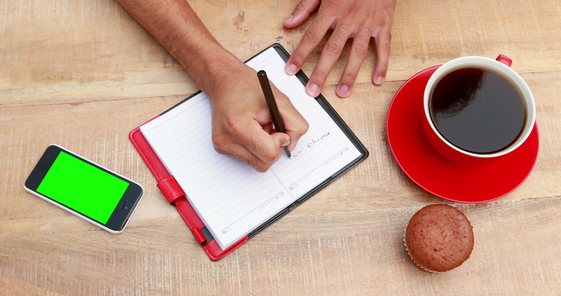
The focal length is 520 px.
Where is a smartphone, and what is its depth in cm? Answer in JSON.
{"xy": [84, 189], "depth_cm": 59.8}
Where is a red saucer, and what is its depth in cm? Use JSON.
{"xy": [443, 167], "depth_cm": 59.4}
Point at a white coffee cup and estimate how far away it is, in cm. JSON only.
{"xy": [488, 65], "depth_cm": 56.9}
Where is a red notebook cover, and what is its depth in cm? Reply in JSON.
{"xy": [187, 208], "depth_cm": 60.3}
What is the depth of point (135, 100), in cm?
63.4
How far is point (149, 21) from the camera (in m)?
0.633
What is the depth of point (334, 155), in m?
0.616
